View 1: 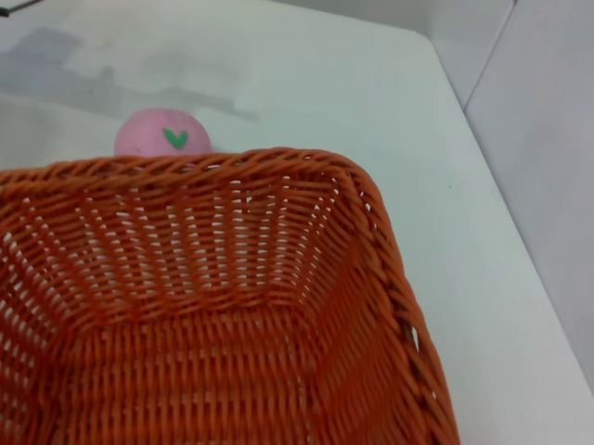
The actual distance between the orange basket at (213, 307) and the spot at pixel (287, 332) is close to 5.3 cm.
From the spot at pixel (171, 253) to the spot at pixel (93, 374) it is 8.3 cm.
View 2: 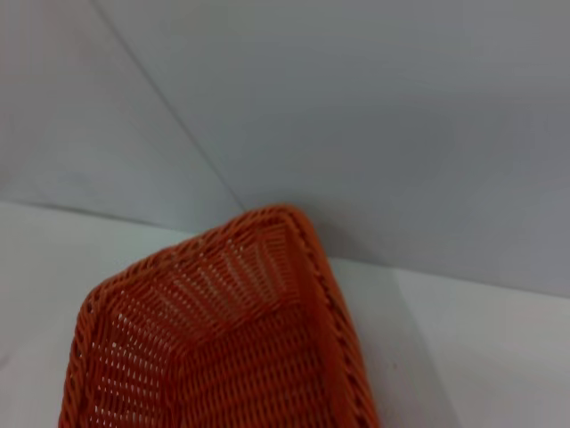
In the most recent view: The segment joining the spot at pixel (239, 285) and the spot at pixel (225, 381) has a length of 8.0 cm.
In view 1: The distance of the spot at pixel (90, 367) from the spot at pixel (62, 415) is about 3.1 cm.
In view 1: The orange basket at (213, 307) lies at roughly 38.0 cm from the camera.
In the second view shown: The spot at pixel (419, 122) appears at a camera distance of 31.2 cm.
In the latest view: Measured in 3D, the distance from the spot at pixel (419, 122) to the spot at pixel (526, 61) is 7.2 cm.
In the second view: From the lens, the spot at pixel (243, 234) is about 43.7 cm away.
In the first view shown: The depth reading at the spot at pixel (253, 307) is 39.0 cm.
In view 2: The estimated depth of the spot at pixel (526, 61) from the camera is 25.1 cm.
